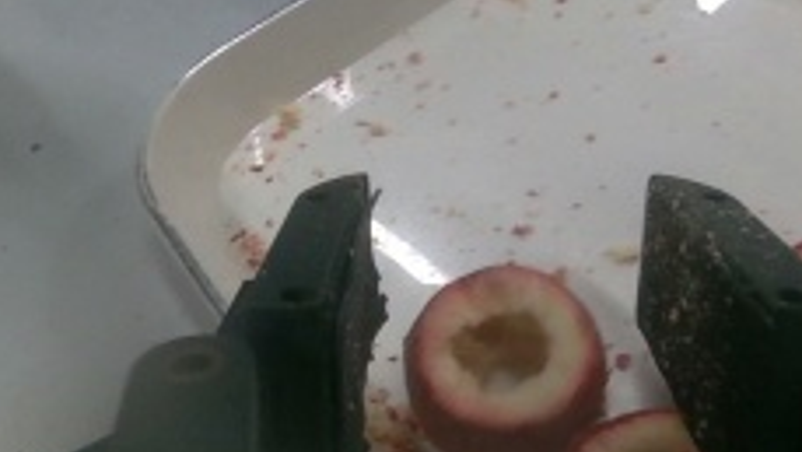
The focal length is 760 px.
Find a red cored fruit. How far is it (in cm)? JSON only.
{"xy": [506, 359], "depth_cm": 10.4}
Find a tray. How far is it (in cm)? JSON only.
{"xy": [579, 43], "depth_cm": 16.2}
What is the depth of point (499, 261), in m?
0.131
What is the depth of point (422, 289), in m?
0.131
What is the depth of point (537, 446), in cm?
9.8
